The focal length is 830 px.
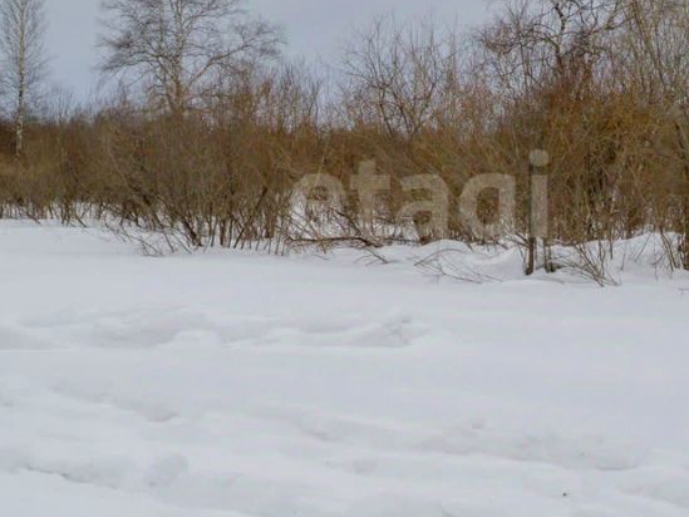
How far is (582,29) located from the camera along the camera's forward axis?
17.8 metres

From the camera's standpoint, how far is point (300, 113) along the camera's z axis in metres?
11.9

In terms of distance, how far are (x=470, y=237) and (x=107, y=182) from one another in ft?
18.7

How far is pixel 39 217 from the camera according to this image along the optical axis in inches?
792

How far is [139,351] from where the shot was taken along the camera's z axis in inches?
215

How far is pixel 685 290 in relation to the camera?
7.31 meters

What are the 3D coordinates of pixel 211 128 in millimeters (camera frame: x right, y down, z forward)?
(-1789, -1779, 11405)

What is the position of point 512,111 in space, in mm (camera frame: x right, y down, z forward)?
(1825, -1593, 8737)

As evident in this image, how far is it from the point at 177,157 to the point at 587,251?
5.63m

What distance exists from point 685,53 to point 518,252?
2775 mm

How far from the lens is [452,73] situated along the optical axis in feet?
36.2

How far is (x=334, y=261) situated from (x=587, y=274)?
11.1ft

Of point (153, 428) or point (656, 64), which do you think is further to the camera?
point (656, 64)

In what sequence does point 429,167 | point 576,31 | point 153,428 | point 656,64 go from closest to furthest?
point 153,428 → point 656,64 → point 429,167 → point 576,31

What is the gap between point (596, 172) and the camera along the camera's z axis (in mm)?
8549

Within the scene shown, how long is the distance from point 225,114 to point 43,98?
17.1m

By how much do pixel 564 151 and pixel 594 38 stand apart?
476cm

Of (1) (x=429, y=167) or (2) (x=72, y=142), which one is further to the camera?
(2) (x=72, y=142)

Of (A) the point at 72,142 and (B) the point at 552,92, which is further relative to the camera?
(A) the point at 72,142

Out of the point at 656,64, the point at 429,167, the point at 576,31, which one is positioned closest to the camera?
the point at 656,64

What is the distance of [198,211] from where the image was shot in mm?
11484

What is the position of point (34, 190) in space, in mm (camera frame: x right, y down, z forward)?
(-7133, -1617, 19906)

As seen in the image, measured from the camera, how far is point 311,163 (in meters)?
11.3
